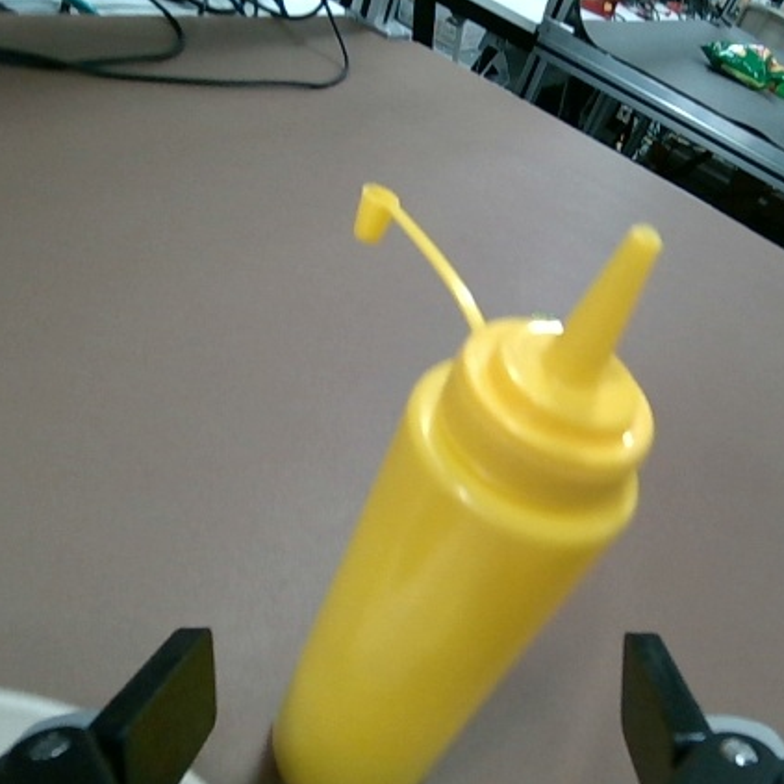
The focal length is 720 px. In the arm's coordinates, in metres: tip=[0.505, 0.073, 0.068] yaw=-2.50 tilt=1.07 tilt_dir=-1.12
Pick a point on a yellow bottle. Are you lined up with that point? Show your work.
Yellow bottle: at (501, 493)
Going straight down, the gripper lands at: (424, 651)
Offset right in the picture: about -0.003 m
Offset up in the picture: about -0.006 m (measured in the arm's xy plane; from this camera angle, the point appears above the landing spot)
Picture right, in the arm's axes = (cos(yaw), sin(yaw)) = (cos(-2.50), sin(-2.50)) = (-0.801, -0.598)
Picture up, in the arm's axes = (-sin(yaw), cos(yaw)) = (0.598, -0.801)
Move = offset right * picture right + offset up * picture up = -0.003 * (-0.801, -0.598) + (-0.006) * (0.598, -0.801) = (-0.001, 0.007) m
Target = tip + move = (0.505, 0.073) + (-0.001, 0.007) = (0.504, 0.080) m
Length of the move = sqrt((-0.001)^2 + 0.007^2) = 0.007 m
Lined up (within 0.02 m)? 0.007 < 0.02, so yes
